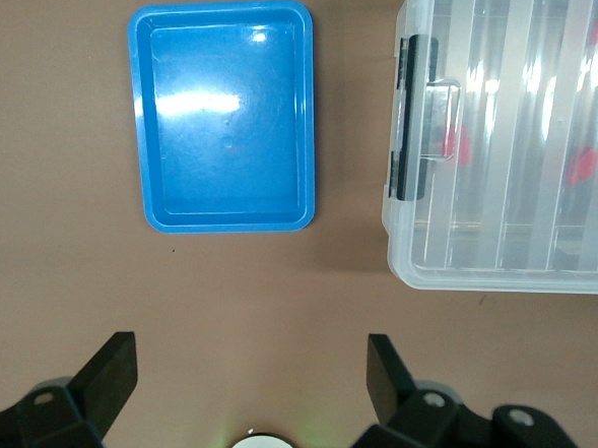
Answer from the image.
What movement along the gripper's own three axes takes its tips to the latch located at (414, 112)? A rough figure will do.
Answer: Reaching the latch located at (414, 112) means the fingers travel 6 inches right, 6 inches up and 11 inches forward.
